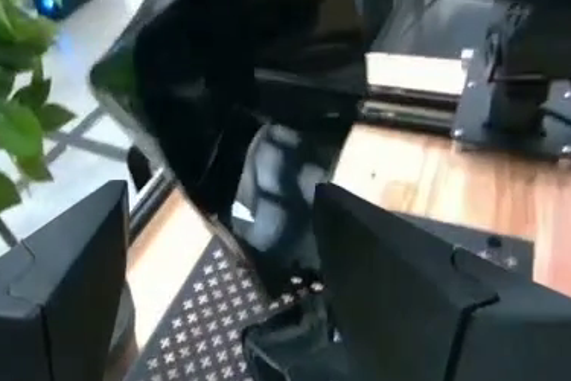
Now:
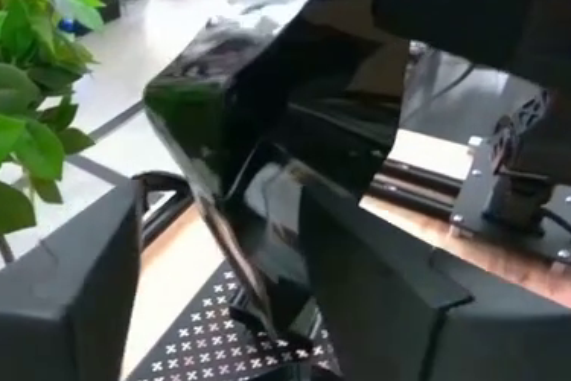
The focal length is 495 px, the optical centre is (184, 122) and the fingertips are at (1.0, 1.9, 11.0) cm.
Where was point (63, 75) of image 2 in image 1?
[26, 50]
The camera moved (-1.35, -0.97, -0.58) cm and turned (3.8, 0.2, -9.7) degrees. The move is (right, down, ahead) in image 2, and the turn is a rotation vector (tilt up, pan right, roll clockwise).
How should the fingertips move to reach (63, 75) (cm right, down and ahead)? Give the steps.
Match in image 1: (26, 50)
Lens distortion: small
Without the rotation = (26, 50) rotated by (-3.8, -0.2, 9.7) degrees = (37, 58)
Disparity in x = 37 - 63 = -26 px
Pixels from centre = 37 - 184 = -147 px
Depth = (focal length * move right - pixels from centre * move ahead) / disparity = (495 * (-1.35) - (-147) * (-0.58)) / (-26) = (-668.25 - 85.26) / (-26) = -753.51 / (-26) = 29.0 cm
Right of the camera = (x - centre x) * depth / focal length = (63 - 184) * 29.0 / 495 = -7.1 cm
Down from the camera = (y - centre y) * depth / focal length = (75 - 122) * 29.0 / 495 = -2.8 cm
Offset = (right, down, depth) - fingertips = (-7.1, -2.8, 29.0) - (1.0, 1.9, 11.0) = (-8.1, -4.7, 18.0) cm
Between the fingers? no
